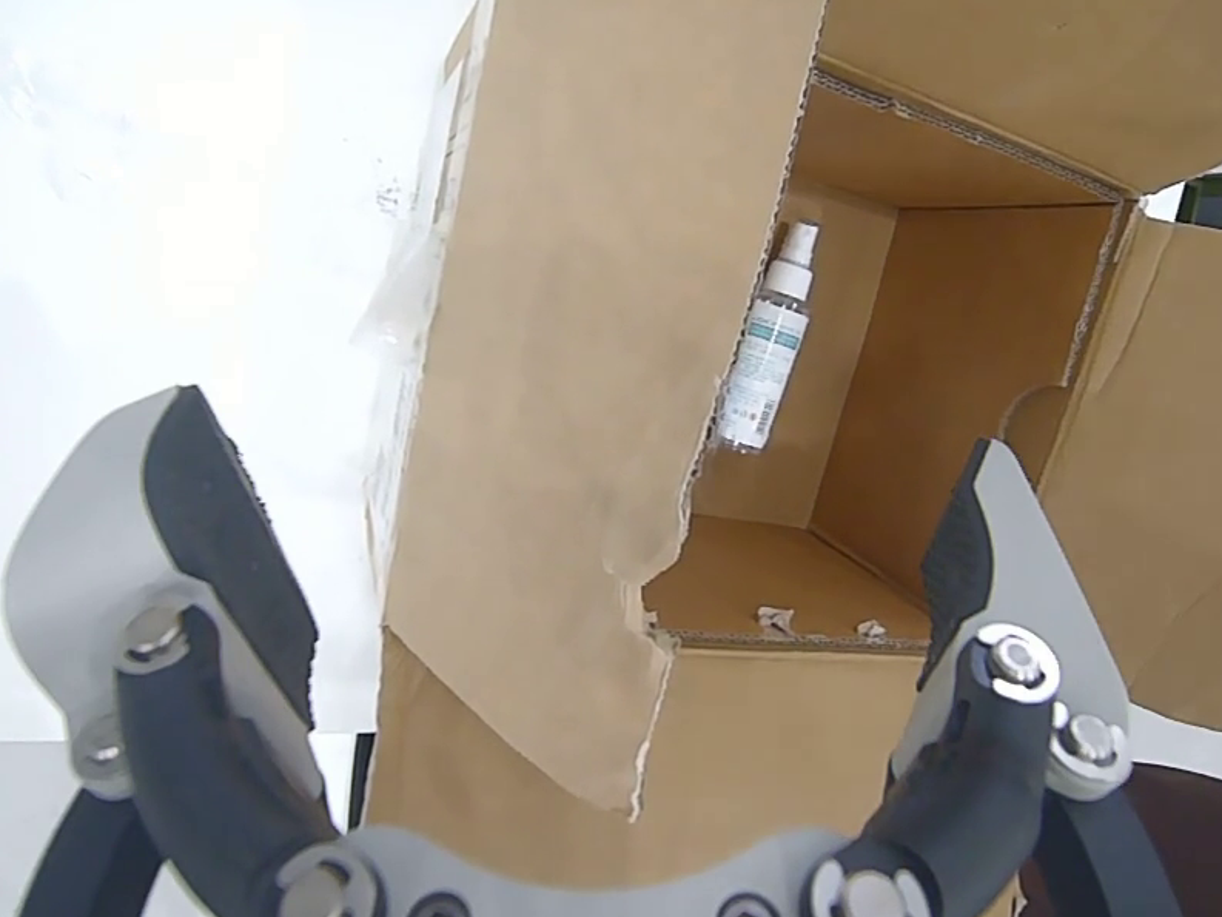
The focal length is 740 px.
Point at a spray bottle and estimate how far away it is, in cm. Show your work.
Location: (771, 338)
Edges: (736, 450), (808, 223)
Apparent size = √((808 - 736)² + (450 - 223)²) = 238 px
Real size ≈ 14.0 cm
Depth = focal length · real size / apparent size = 740 · 14.0 / 238 = 43.5 cm
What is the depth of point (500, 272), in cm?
21.7
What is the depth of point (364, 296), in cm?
38.6
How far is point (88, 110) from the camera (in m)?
0.325
